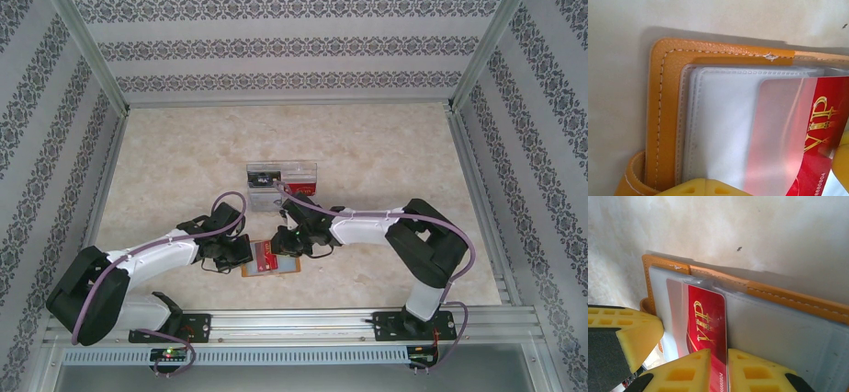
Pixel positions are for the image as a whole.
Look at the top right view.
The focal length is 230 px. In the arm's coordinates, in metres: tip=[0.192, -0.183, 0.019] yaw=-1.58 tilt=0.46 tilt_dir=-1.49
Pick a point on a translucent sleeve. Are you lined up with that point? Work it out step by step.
Translucent sleeve: pixel (724, 129)
Where the gripper would land: (695, 177)
Error right in the picture ≈ 0.008 m
Error up in the picture ≈ 0.028 m
Picture right, in the arm's axes = (cos(yaw), sin(yaw)) = (cos(-1.58), sin(-1.58)) = (-0.009, -1.000)
Picture up, in the arm's axes = (-sin(yaw), cos(yaw)) = (1.000, -0.009)
Move = error right × picture right + error up × picture up = 0.008 × (-0.009, -1.000) + 0.028 × (1.000, -0.009) = (0.028, -0.008) m
Target = tip + move = (0.192, -0.183) + (0.028, -0.008) = (0.220, -0.191) m
Length of the move = √(0.028² + (-0.008)²) = 0.029 m
Lined up (within 0.02 m)? 0.029 ≥ 0.02, so no
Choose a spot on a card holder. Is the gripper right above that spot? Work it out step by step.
Card holder: pixel (663, 111)
Where the gripper would land: (695, 177)
Error right in the picture ≈ -0.013 m
Error up in the picture ≈ 0.037 m
Picture right, in the arm's axes = (cos(yaw), sin(yaw)) = (cos(-1.58), sin(-1.58)) = (-0.009, -1.000)
Picture up, in the arm's axes = (-sin(yaw), cos(yaw)) = (1.000, -0.009)
Move = error right × picture right + error up × picture up = -0.013 × (-0.009, -1.000) + 0.037 × (1.000, -0.009) = (0.037, 0.013) m
Target = tip + move = (0.192, -0.183) + (0.037, 0.013) = (0.229, -0.170) m
Length of the move = √(0.037² + 0.013²) = 0.039 m
Lined up (within 0.02 m)? 0.039 ≥ 0.02, so no
